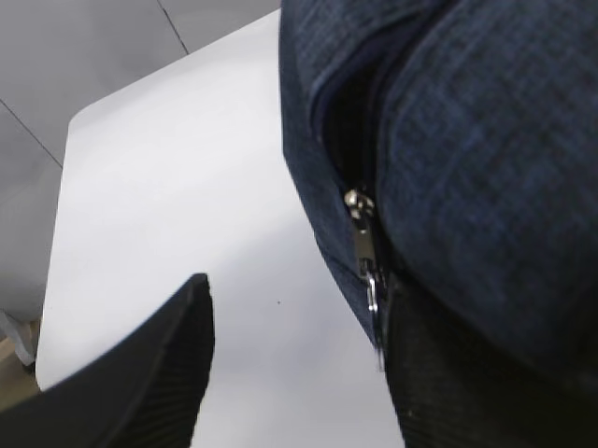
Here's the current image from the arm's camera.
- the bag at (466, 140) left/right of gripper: Right
